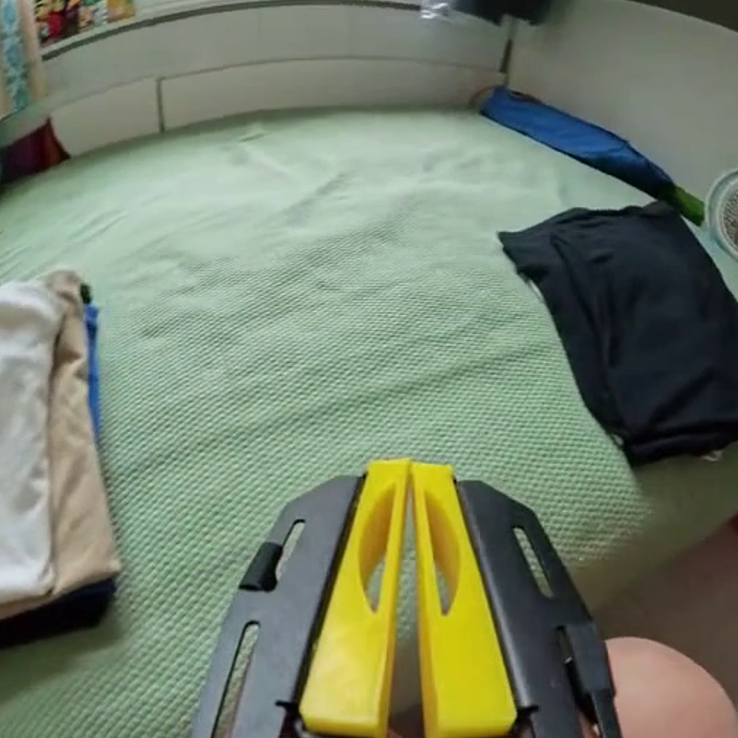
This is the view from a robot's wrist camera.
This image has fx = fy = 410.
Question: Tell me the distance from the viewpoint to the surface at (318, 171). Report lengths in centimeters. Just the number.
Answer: 96.0

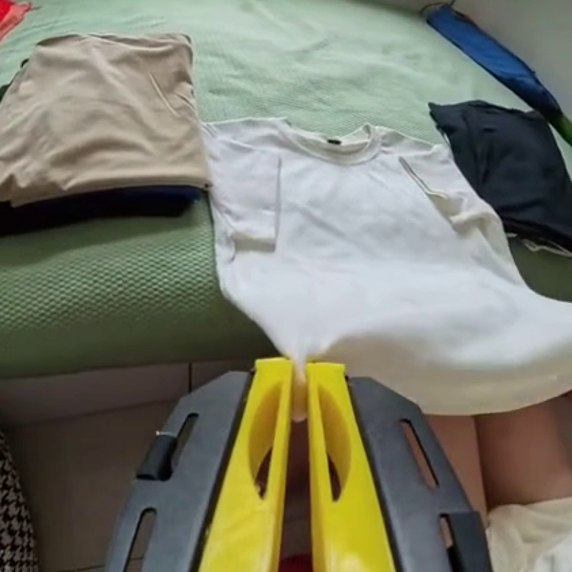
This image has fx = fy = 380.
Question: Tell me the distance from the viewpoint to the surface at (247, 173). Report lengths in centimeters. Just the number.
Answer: 62.3

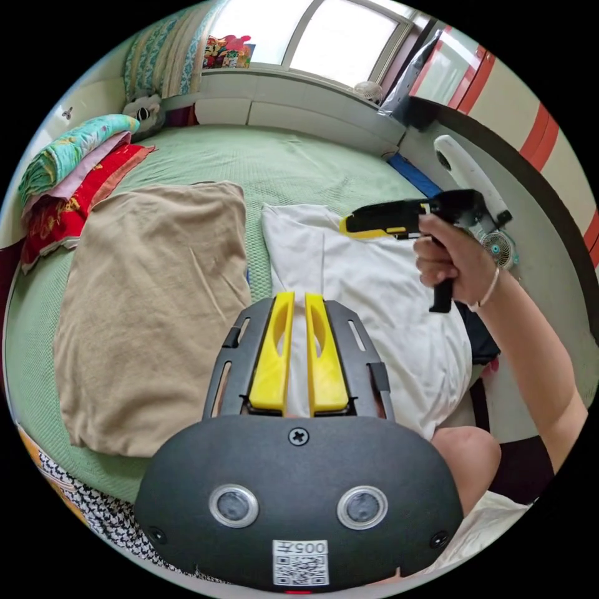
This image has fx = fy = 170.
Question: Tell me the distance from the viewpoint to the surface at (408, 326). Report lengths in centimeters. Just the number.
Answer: 35.4

